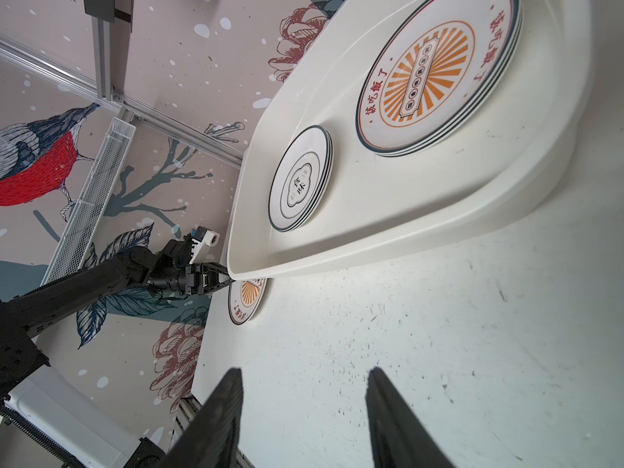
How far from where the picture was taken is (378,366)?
10.44 inches

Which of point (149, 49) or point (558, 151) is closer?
point (558, 151)

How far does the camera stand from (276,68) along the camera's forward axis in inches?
24.34

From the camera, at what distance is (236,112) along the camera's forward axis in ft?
2.49

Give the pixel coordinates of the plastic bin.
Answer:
(376, 250)

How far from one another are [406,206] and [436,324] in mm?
114

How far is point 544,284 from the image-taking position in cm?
18.2

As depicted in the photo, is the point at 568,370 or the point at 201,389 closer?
the point at 568,370

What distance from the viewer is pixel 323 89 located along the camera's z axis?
17.71 inches

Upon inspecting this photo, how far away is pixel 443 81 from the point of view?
0.27 metres

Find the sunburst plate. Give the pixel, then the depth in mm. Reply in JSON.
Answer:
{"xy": [244, 303], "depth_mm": 548}

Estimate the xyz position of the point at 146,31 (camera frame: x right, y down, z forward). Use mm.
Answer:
(-375, -430, 574)

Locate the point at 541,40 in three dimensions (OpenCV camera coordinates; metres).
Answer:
(0.188, -0.149, 0.220)

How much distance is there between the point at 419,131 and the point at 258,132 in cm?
34.9

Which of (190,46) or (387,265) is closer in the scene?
(387,265)

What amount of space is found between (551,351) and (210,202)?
0.88 meters

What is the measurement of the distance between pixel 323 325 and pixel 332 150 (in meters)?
0.24

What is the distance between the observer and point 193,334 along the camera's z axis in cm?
77.9

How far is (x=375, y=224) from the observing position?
315 mm
